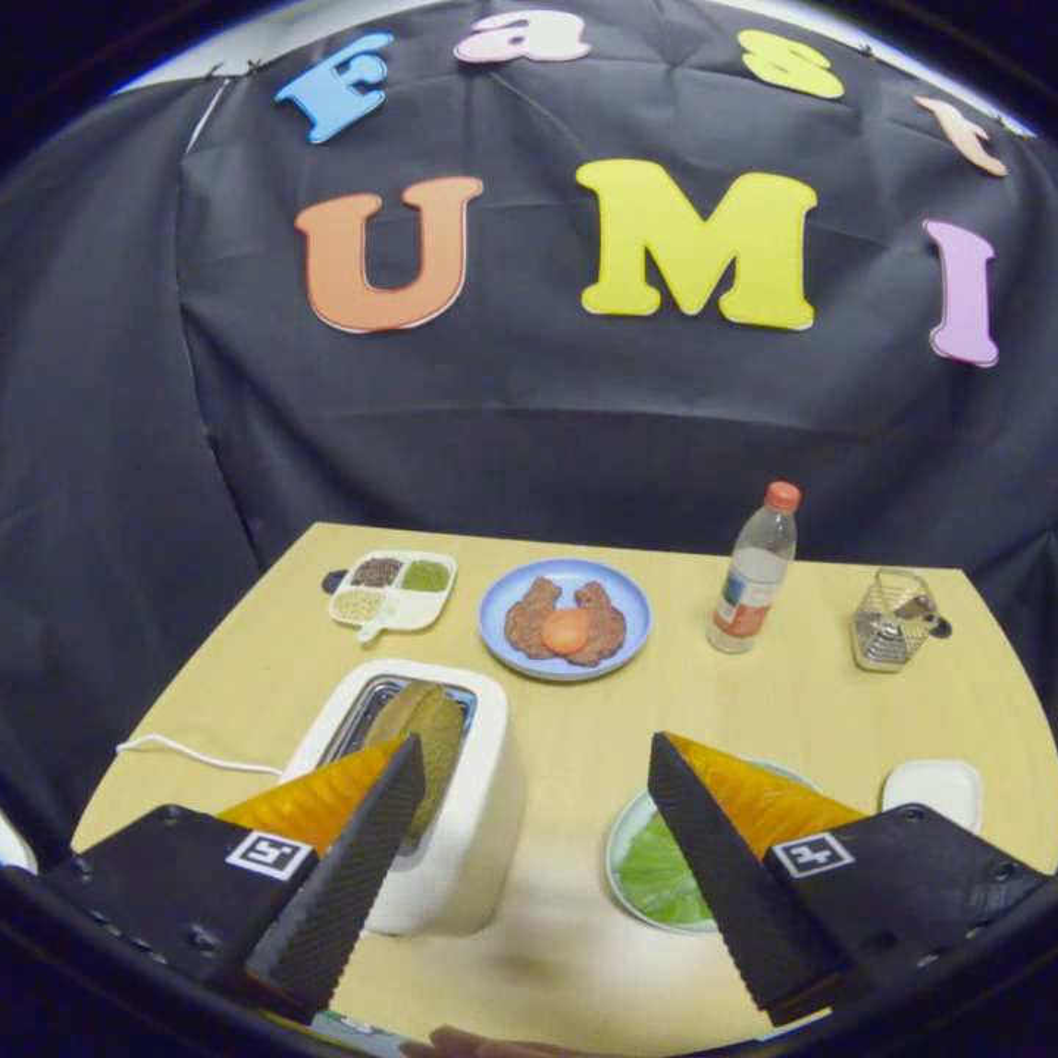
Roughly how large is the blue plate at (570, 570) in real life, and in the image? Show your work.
Physical size ≈ 20.3 cm
Edge pixels: (479, 620), (650, 620)
Size in the image = 650 - 479 = 171 px
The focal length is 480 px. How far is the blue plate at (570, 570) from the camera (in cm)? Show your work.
Distance from the camera = focal length * physical size / size in the image = 480 * 20.3 / 171 = 57.0 cm
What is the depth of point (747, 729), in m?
0.42
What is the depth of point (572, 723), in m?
0.44
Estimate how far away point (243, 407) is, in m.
0.72
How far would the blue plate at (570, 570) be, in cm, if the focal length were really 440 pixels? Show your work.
Distance from the camera = focal length * physical size / size in the image = 440 * 20.3 / 171 = 52.2 cm
